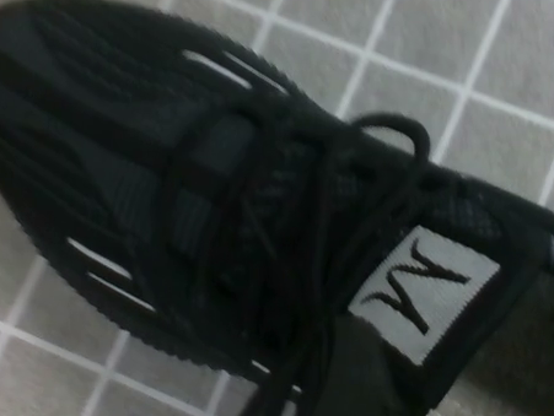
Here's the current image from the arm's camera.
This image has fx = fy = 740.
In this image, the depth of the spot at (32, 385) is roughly 24.8 cm.
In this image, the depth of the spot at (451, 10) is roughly 26.6 cm.
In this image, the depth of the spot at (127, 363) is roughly 24.8 cm.
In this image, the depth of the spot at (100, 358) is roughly 24.9 cm.
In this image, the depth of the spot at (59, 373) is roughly 24.8 cm.
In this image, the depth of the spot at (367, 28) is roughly 26.6 cm.
